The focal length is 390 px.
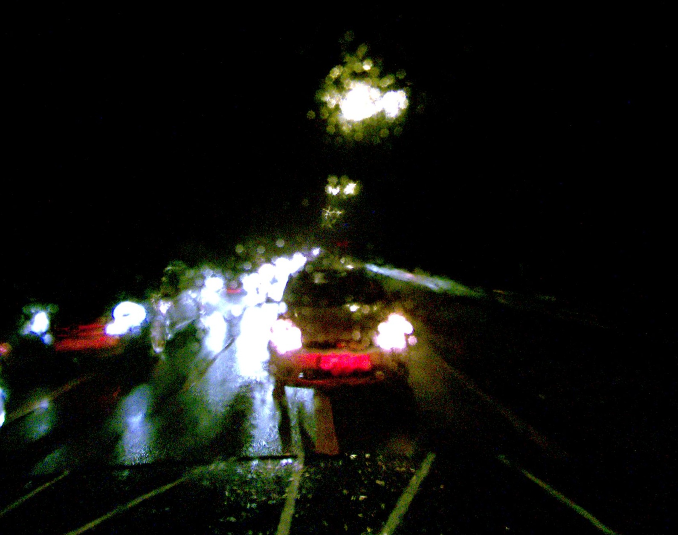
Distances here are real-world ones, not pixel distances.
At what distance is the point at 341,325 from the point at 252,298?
9579mm

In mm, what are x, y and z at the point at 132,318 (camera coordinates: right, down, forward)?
(-3134, 779, 5655)

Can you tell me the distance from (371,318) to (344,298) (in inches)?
53.1

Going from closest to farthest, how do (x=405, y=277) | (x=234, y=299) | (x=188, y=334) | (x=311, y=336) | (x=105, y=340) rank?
(x=311, y=336)
(x=105, y=340)
(x=188, y=334)
(x=234, y=299)
(x=405, y=277)

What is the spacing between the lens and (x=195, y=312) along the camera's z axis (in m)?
8.17

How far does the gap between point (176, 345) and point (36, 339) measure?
2.51 meters

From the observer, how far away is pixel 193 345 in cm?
762

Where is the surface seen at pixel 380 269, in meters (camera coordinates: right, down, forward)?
(2.16, 0.10, 20.87)

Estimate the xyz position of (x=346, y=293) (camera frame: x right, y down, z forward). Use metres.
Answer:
(0.11, 0.41, 6.10)

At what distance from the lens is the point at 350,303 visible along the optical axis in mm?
6218

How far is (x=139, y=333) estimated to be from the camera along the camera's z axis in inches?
224

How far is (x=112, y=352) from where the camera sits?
5351 millimetres

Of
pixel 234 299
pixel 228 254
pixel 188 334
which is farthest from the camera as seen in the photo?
pixel 228 254

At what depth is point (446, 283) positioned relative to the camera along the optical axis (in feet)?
34.7

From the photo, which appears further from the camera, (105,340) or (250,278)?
(250,278)

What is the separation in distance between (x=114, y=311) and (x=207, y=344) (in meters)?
2.29

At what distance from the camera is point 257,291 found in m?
13.7

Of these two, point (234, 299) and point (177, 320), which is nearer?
point (177, 320)

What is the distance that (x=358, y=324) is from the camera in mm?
4559

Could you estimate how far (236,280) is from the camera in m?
13.6

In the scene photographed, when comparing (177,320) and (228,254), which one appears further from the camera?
(228,254)

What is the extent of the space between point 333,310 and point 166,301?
315 cm

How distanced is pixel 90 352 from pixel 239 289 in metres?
8.07
